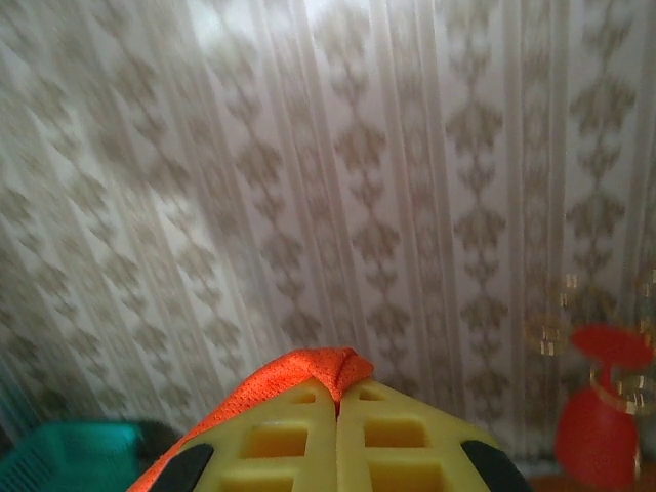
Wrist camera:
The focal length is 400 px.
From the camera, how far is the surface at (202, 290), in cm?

64.8 centimeters

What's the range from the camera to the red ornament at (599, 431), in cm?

44.3 centimeters

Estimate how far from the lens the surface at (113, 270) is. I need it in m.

0.659 meters

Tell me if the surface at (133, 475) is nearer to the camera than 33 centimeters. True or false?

false

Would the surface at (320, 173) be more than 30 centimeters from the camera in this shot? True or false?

true

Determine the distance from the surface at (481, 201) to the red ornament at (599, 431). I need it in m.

0.296 meters

